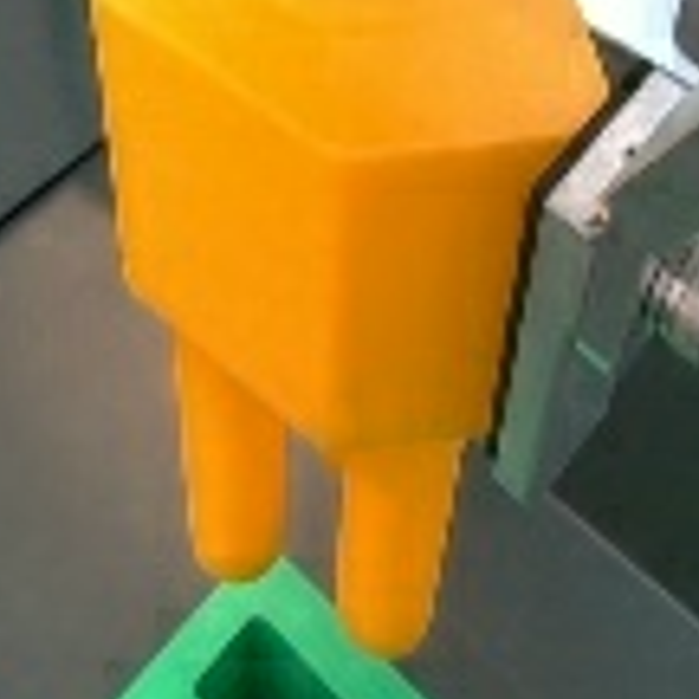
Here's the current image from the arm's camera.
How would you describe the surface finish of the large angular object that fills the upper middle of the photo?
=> It looks smooth and plain, with no printed pattern.
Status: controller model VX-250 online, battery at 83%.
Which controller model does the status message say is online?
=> The status message says controller model VX-250 is online.
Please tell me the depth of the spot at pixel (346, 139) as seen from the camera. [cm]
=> Roughly 11.2 centimetres from the viewpoint.
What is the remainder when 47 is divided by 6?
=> Five
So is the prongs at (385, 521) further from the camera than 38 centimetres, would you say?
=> No
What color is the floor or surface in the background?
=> Plain grey
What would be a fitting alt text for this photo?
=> An orange gripper with two rounded prongs reaches down toward a green object with a dark opening.
